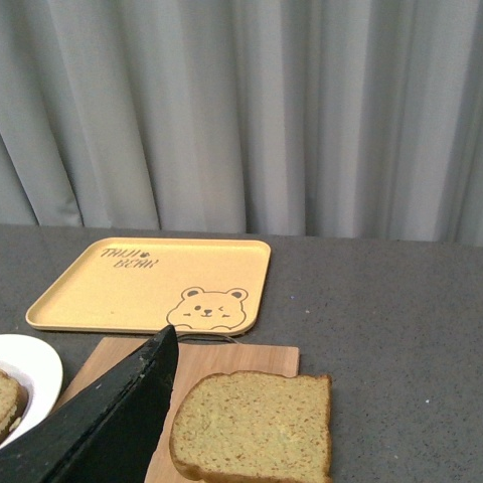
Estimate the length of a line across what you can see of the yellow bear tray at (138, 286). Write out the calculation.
Real span: about 30.9 cm
Edges: (53, 283), (262, 288)
Span in the image = sqrt((262 - 53)^2 + (288 - 283)^2) = 209 px
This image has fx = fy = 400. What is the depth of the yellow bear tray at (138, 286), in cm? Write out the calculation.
Distance from the camera = focal length * real span / span in the image = 400 * 30.9 / 209 = 59.1 cm
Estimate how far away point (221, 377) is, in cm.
40.6
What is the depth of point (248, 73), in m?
0.614
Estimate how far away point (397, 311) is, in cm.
54.6
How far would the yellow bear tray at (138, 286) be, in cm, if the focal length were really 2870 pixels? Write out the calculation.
Distance from the camera = focal length * real span / span in the image = 2870 * 30.9 / 209 = 424.3 cm
